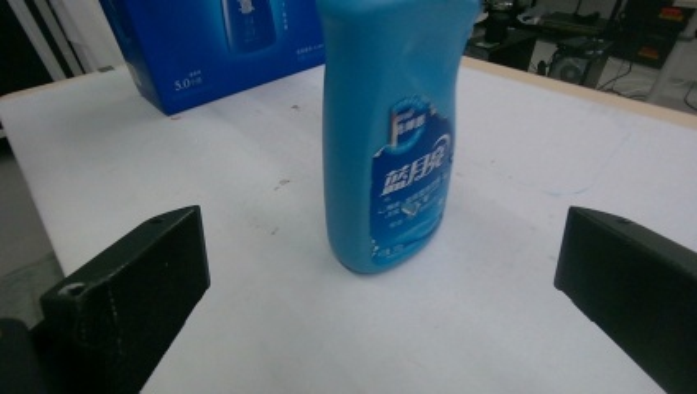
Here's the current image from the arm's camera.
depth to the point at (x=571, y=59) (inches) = 60.1
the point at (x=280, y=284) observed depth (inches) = 8.8
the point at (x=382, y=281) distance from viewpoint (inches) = 8.8
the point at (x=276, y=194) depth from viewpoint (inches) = 11.6
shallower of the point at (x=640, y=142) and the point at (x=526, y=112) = point at (x=640, y=142)
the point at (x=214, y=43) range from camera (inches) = 15.9
